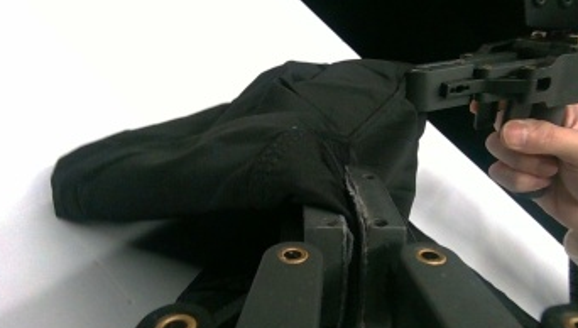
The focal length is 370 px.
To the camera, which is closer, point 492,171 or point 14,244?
point 14,244

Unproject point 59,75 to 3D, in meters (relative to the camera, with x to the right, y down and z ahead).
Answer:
(-0.128, -0.050, 0.213)

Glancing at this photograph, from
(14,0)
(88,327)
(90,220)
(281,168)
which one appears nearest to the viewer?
(281,168)

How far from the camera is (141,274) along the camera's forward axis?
0.536 ft

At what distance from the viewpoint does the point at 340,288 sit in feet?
0.280

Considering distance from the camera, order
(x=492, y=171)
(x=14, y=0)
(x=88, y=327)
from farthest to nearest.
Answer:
1. (x=492, y=171)
2. (x=14, y=0)
3. (x=88, y=327)

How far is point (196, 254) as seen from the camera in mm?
180

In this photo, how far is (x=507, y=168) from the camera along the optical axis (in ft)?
0.858

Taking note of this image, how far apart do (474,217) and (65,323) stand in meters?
0.331

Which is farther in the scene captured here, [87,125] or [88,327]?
[87,125]

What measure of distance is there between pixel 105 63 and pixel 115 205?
0.133 meters

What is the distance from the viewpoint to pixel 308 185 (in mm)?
96

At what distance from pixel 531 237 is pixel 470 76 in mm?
256

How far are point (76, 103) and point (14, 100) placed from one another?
27 millimetres

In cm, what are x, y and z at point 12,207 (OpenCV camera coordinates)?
(-11.4, 1.8, 15.6)

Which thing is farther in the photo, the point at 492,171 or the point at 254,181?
the point at 492,171

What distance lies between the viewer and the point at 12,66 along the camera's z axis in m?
0.202

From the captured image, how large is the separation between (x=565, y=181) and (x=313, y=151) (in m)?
0.240

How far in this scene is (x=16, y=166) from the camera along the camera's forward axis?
0.169 metres

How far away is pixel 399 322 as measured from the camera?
0.070m

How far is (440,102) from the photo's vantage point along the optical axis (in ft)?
0.707

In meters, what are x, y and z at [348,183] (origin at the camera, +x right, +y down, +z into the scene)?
(0.017, 0.005, 0.102)

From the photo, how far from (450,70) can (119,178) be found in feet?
0.608
